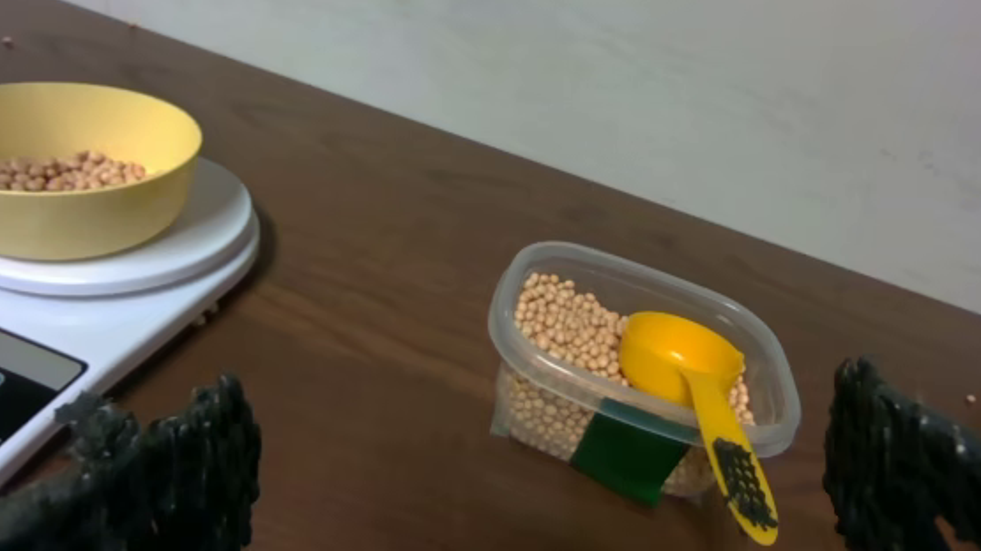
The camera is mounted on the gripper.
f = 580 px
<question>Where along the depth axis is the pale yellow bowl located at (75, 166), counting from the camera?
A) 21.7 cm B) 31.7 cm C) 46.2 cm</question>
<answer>B) 31.7 cm</answer>
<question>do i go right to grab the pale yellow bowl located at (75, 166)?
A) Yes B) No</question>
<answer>B) No</answer>
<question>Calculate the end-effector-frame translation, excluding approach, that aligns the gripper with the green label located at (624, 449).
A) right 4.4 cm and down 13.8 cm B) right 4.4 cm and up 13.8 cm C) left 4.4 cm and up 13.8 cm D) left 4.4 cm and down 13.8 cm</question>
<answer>A) right 4.4 cm and down 13.8 cm</answer>
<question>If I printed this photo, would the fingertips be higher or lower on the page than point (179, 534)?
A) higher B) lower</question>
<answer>A) higher</answer>
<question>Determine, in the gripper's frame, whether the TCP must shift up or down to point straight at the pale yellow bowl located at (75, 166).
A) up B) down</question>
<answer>B) down</answer>
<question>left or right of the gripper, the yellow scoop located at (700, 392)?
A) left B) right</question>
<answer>B) right</answer>
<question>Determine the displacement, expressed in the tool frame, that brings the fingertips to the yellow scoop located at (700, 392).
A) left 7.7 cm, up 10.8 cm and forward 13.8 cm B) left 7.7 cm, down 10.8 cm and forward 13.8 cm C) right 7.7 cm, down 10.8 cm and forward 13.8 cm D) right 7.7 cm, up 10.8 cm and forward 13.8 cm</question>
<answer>C) right 7.7 cm, down 10.8 cm and forward 13.8 cm</answer>
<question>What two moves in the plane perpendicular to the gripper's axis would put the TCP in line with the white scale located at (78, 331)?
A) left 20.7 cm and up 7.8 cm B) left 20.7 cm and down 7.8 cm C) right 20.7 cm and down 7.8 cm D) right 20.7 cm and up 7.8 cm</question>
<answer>B) left 20.7 cm and down 7.8 cm</answer>
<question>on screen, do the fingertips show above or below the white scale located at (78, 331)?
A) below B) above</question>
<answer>A) below</answer>
